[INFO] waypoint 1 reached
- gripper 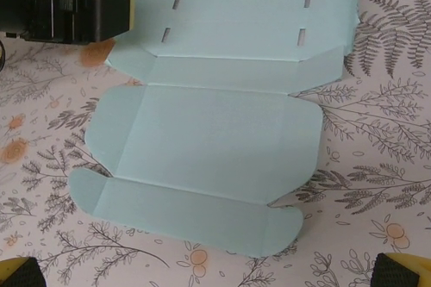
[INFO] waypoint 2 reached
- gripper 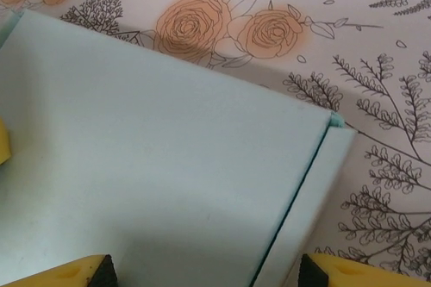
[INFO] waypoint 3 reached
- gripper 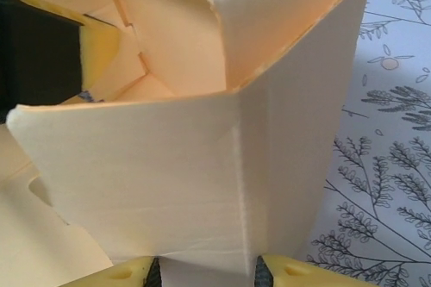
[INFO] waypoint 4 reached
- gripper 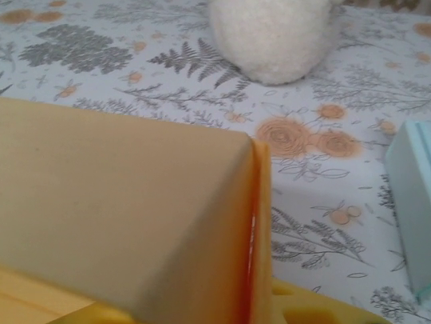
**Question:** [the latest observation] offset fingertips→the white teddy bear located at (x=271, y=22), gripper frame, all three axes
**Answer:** 47 mm right, 76 mm up and 190 mm forward

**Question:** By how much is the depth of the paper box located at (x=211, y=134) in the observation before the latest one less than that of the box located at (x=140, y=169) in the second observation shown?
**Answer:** 43 mm

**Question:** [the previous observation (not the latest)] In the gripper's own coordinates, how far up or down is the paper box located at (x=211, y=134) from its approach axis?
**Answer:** 46 mm up

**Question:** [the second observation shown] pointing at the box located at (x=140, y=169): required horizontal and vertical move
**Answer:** 21 mm left and 19 mm up

